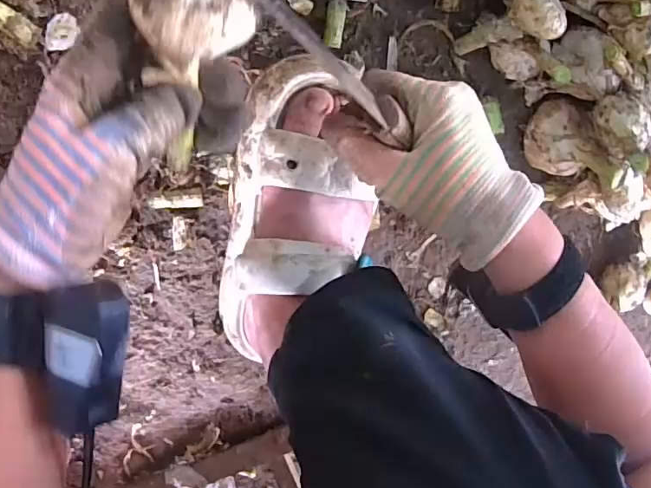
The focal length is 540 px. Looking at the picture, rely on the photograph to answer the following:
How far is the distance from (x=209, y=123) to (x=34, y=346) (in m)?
0.133

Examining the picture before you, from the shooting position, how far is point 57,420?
21.2 cm

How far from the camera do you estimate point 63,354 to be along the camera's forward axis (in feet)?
0.638

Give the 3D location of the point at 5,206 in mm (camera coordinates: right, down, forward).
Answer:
(-131, -15, 191)

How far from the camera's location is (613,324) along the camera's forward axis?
0.278 metres

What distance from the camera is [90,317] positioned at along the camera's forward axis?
0.192m

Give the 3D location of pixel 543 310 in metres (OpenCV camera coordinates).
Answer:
(0.119, 0.036, 0.271)

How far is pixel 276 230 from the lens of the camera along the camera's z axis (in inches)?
14.11

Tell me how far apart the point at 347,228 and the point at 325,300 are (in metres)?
0.102

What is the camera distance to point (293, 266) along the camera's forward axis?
343 millimetres

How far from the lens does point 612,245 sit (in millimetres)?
539

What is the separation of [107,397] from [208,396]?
0.304 metres

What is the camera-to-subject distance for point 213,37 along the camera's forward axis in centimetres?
18.3

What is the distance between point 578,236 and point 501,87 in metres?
0.197

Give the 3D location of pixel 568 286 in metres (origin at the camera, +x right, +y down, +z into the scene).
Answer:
(0.135, 0.024, 0.272)

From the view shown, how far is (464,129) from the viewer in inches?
10.41
